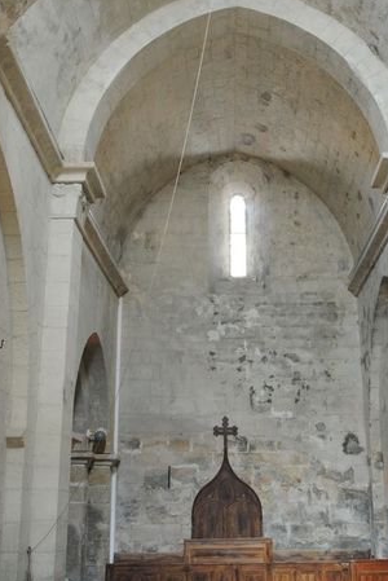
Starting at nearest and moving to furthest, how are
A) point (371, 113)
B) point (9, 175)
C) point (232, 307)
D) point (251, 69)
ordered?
point (9, 175)
point (371, 113)
point (251, 69)
point (232, 307)

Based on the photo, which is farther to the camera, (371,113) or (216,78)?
(216,78)

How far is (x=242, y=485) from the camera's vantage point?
1306 cm

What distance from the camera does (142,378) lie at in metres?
13.7

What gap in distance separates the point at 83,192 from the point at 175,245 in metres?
4.97

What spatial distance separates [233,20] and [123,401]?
22.0 feet

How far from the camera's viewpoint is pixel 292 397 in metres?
13.5

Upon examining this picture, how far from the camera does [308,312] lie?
1387 cm

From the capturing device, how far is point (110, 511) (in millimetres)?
12692

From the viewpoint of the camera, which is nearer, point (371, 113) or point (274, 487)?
point (371, 113)

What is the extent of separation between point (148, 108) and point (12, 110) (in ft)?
13.8

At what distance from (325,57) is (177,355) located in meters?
6.02

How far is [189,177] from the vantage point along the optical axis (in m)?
14.7

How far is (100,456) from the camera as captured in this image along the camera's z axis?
488 inches

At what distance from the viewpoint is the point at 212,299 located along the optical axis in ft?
46.0

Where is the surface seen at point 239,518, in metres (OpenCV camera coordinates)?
(0.77, 3.77, 12.89)

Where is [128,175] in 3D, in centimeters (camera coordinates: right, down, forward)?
(-107, -190, 1259)

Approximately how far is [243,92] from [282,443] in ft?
19.6

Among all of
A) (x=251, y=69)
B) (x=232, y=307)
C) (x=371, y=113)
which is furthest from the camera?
(x=232, y=307)

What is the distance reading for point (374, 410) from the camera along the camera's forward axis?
1280 centimetres

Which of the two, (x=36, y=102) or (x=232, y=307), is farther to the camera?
(x=232, y=307)

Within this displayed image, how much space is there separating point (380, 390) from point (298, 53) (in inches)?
220

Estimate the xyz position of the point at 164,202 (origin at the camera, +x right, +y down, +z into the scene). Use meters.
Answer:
(-0.55, -1.68, 14.60)
